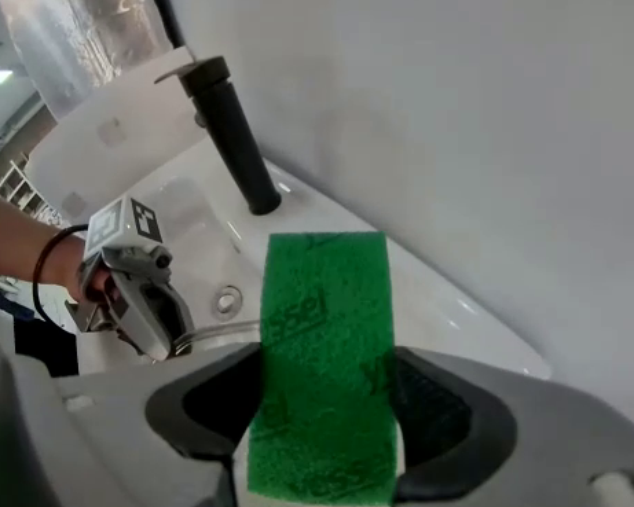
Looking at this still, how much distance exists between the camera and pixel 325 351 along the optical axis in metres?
0.090

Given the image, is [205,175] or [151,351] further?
[205,175]

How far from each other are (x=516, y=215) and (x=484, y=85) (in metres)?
0.074

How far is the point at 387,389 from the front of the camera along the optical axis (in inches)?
3.17

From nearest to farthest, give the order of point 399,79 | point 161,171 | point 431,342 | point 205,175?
point 399,79 < point 431,342 < point 205,175 < point 161,171

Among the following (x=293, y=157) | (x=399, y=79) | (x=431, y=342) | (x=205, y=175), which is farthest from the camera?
(x=205, y=175)

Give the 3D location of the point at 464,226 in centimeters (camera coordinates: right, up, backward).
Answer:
(10.4, 1.9, -12.6)

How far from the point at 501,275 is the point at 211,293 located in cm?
40.6

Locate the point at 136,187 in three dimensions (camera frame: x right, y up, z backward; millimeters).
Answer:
(-429, 150, -392)

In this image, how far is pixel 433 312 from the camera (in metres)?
0.155

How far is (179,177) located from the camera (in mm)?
367

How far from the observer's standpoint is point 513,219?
0.303 ft

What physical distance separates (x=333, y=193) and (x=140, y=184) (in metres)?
0.470

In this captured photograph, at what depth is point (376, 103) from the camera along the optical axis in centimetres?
12.5

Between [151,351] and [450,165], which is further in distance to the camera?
[151,351]

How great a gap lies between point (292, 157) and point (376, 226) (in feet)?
0.510

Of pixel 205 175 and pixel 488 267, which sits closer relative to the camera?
pixel 488 267

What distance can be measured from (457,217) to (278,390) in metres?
0.152

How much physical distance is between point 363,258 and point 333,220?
0.132 metres

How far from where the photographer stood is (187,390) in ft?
0.159

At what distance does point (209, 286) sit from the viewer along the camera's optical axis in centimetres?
36.1

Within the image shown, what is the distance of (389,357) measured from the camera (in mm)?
85

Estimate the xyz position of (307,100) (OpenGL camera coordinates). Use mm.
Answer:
(-11, 153, -178)
